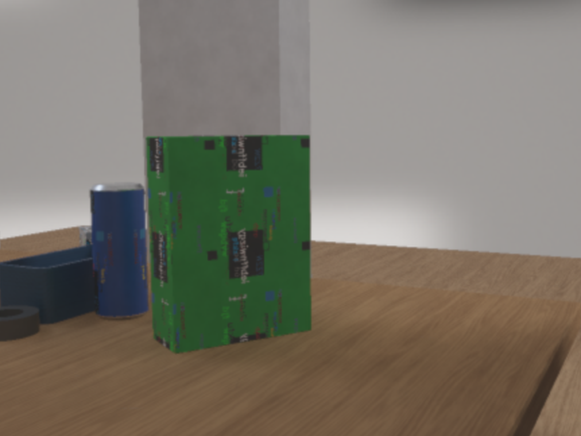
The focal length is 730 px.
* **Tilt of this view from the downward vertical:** 83°
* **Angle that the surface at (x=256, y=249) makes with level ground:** 90°
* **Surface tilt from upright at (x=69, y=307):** 0°
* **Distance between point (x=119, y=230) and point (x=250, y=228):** 0.151 m
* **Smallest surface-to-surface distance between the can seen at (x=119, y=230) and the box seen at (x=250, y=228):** 0.074 m
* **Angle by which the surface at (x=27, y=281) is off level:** 90°
